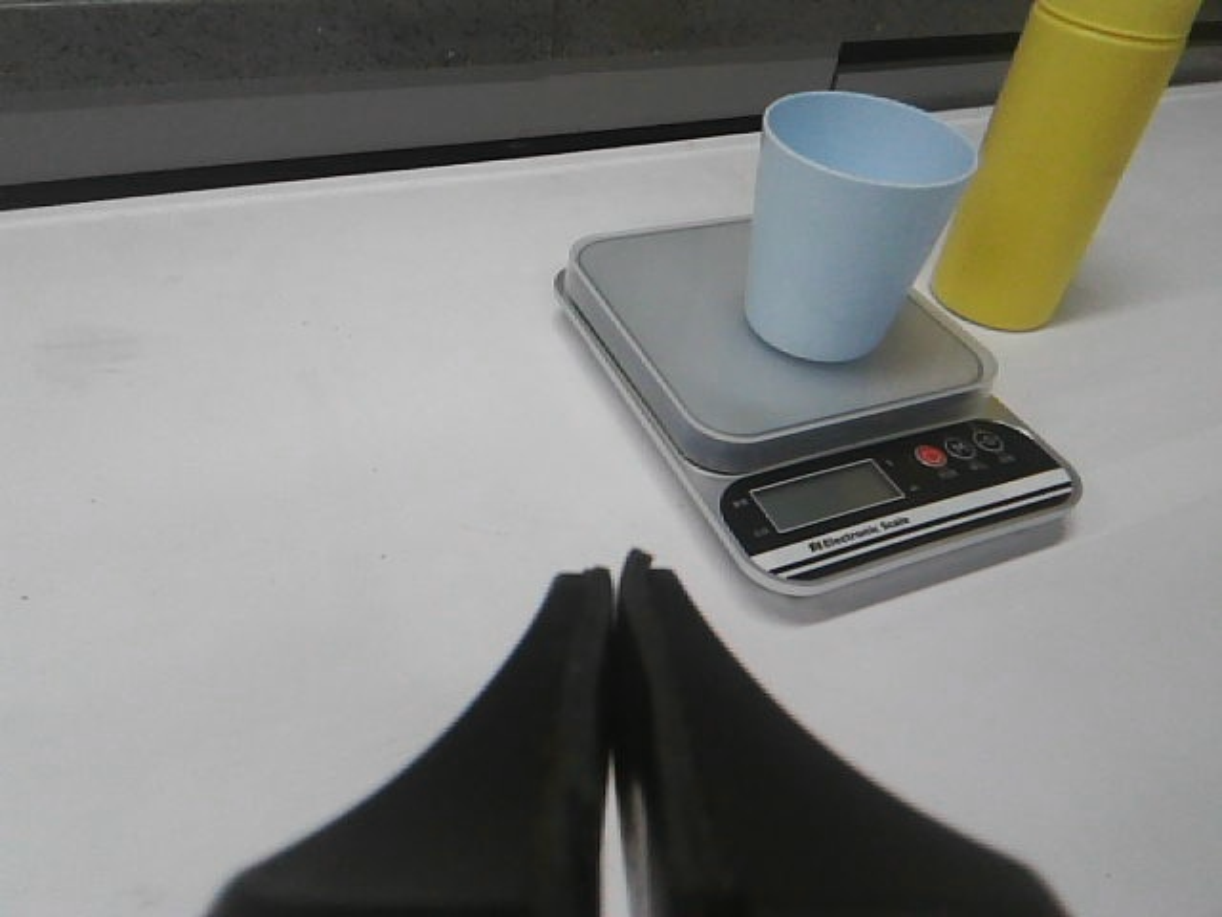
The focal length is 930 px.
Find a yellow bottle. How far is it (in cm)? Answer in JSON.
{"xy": [1093, 65], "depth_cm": 38.4}
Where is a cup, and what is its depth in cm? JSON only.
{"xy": [850, 182], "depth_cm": 30.7}
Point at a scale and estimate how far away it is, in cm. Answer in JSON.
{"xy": [833, 472], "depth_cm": 34.7}
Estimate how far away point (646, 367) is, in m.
0.363
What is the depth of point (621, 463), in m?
0.371
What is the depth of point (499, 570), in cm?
32.4
